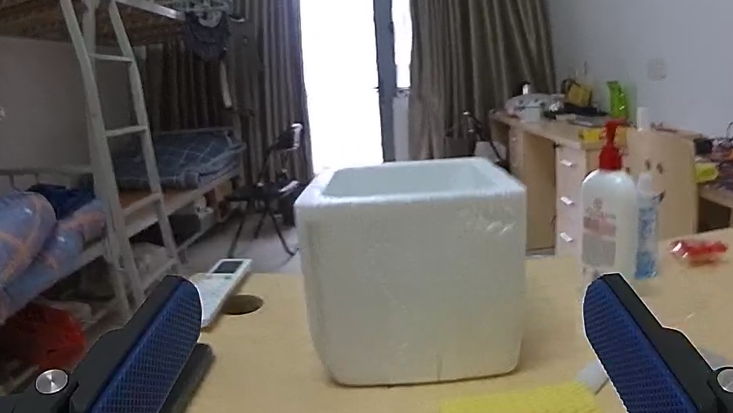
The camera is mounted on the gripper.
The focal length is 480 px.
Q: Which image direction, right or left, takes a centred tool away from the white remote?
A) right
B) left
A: A
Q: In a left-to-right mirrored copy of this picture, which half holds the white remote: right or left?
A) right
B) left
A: A
